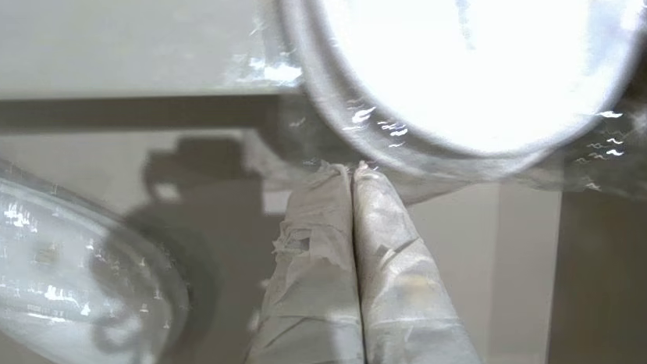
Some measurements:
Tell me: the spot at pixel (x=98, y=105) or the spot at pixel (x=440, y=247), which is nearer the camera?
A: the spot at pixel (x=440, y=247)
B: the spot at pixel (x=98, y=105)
B

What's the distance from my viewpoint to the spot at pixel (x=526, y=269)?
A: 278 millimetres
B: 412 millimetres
B

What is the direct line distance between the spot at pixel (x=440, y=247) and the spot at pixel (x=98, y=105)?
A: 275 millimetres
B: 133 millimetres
A

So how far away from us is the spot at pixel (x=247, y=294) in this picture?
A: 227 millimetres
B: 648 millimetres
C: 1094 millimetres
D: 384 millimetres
D

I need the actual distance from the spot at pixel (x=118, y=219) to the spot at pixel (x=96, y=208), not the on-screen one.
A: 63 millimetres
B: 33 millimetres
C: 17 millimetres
C

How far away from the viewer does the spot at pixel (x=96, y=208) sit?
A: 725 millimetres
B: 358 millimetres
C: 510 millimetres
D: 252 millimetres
B

